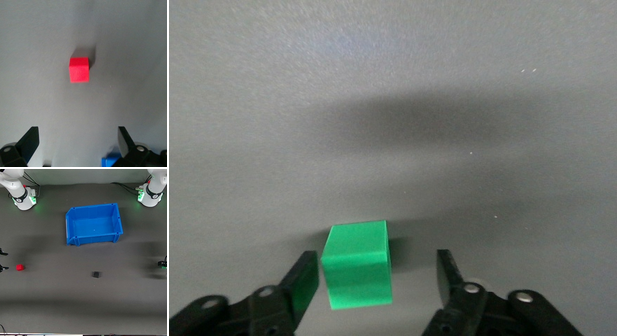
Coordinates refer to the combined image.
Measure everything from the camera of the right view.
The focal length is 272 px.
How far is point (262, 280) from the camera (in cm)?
18.2
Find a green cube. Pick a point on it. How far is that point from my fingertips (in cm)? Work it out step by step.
Where the fingertips would meet: at (377, 273), depth ≈ 16.4 cm
Green cube: at (357, 264), depth ≈ 13.9 cm
Ahead = object depth − fingertip depth = 13.9 − 16.4 = -2.5 cm
Right of the fingertips ≈ -0.9 cm
Down from the fingertips ≈ -1.4 cm
Straight-line distance = √(ahead² + right² + down²) = √((-2.5)² + (-0.9)² + (-1.4)²) = 3.0 cm
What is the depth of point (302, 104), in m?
0.15
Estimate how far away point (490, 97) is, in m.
0.15
